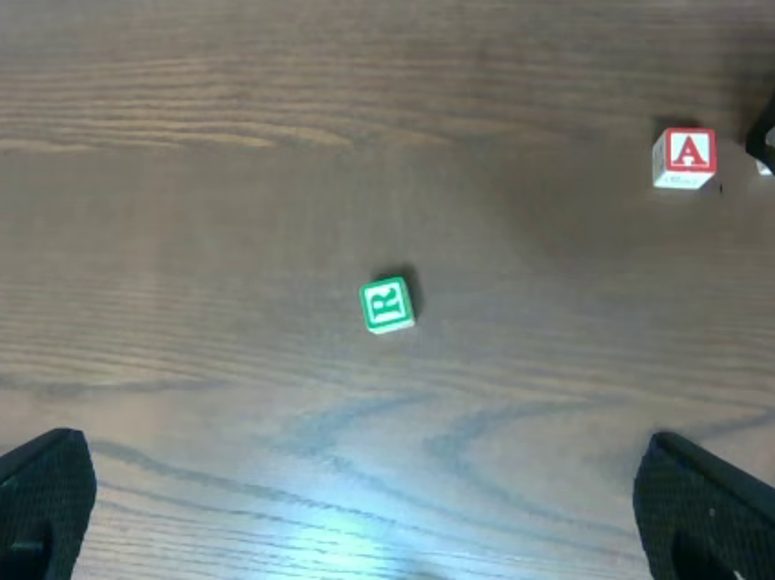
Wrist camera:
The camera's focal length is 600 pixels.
Quick check: width of the green-faced cube at [387, 312]?
A. 3 centimetres B. 8 centimetres C. 12 centimetres D. 5 centimetres
Answer:
A
Tell me the distance from the camera to the green-faced cube at [387, 312].
A. 39 centimetres B. 162 centimetres C. 333 centimetres D. 79 centimetres
Answer:
A
